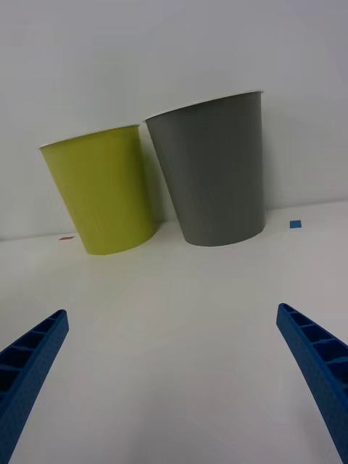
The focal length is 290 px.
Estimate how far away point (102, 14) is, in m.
0.550
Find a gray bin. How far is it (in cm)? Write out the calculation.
Pixel: (212, 167)
Opposite edges: (202, 102), (237, 241)
Size in the image = sqrt((237 - 202)**2 + (241 - 102)**2) = 143 px
Actual size ~ 22.8 cm
Depth = focal length * actual size / size in the image = 290 * 22.8 / 143 = 46.2 cm
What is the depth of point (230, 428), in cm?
19.5
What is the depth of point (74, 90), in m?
0.628
